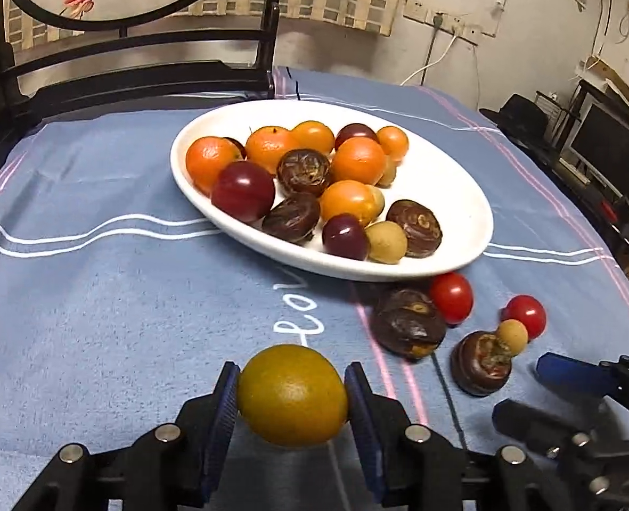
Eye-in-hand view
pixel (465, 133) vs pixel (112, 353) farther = pixel (465, 133)
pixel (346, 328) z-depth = 6.7in
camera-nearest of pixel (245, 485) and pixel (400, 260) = pixel (245, 485)
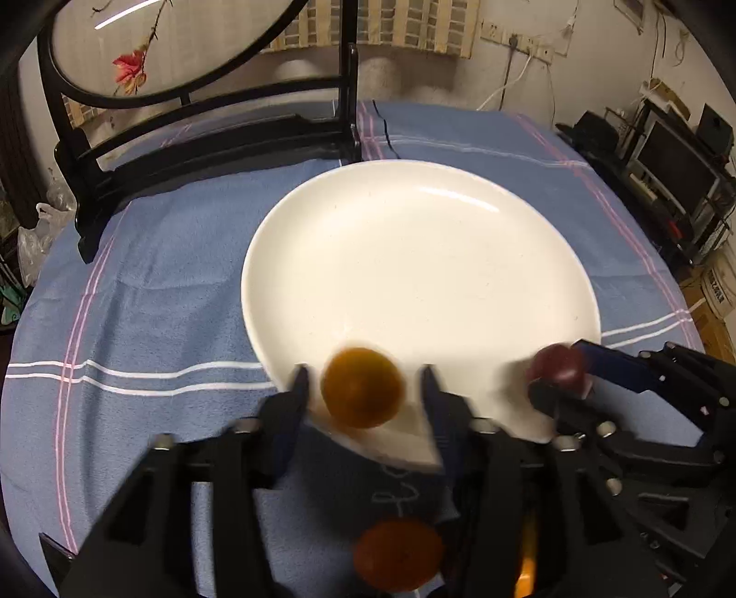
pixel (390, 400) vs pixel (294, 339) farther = pixel (294, 339)
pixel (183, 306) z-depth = 7.3in
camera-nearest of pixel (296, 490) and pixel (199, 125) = pixel (296, 490)
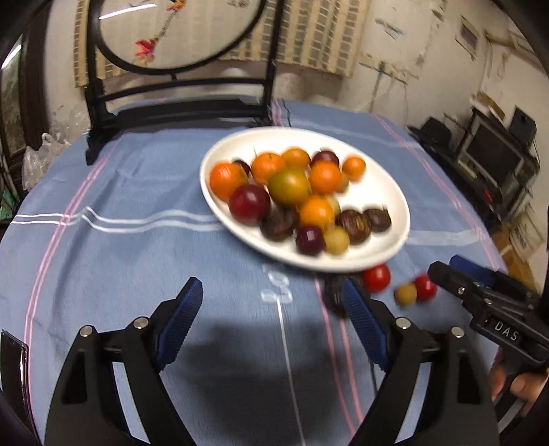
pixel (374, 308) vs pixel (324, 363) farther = pixel (324, 363)
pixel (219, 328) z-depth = 5.6in
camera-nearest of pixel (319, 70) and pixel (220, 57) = pixel (220, 57)
